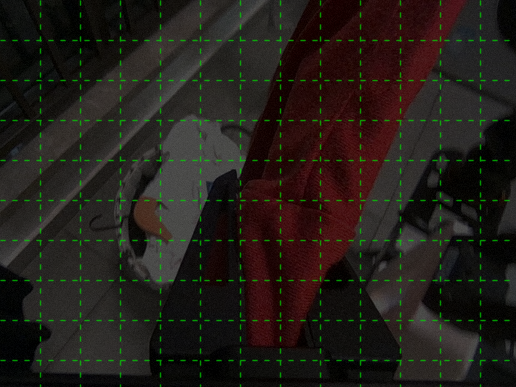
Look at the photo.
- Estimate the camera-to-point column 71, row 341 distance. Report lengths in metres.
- 0.889 metres
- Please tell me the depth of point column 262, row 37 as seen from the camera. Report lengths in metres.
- 1.492 metres
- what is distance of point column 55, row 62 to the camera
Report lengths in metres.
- 0.783 metres
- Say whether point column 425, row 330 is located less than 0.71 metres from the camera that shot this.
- yep
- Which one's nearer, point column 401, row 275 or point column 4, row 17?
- point column 401, row 275
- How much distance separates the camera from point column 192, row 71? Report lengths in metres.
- 1.254 metres
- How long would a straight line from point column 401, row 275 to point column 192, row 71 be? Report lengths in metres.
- 1.055 metres
